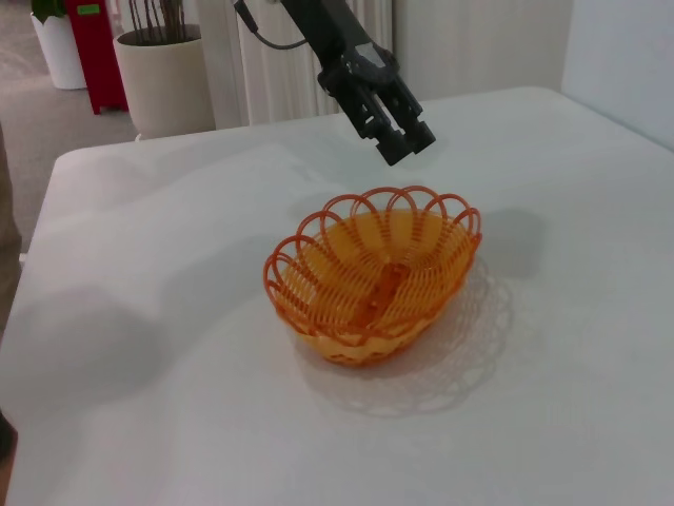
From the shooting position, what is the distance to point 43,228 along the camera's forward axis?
56.0cm

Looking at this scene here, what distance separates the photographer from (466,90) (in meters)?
1.482

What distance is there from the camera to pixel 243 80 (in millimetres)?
2027

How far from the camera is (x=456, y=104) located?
2.545 feet

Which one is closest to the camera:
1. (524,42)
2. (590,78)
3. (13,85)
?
(590,78)

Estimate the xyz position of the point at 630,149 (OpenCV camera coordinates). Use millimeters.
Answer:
(284, -104, 637)

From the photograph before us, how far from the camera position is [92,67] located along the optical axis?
289.8cm

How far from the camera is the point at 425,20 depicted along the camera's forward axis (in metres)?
1.641

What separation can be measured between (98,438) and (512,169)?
43.3cm

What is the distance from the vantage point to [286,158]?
2.174 ft

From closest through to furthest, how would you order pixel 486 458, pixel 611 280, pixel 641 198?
pixel 486 458, pixel 611 280, pixel 641 198

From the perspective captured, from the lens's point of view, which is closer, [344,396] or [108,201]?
[344,396]

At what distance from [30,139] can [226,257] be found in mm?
2598

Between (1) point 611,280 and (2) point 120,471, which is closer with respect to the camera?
(2) point 120,471

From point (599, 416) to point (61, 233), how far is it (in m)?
0.442

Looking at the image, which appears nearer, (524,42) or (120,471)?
(120,471)

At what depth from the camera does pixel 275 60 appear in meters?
1.892

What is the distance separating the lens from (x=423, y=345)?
0.396 metres

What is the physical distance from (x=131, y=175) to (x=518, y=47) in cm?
85.5

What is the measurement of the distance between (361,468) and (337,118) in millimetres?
515

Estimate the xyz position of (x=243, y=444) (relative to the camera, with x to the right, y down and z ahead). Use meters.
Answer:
(-0.052, 0.100, 0.336)

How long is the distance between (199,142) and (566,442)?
524 mm

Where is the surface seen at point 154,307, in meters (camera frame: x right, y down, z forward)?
(-0.132, 0.037, 0.447)
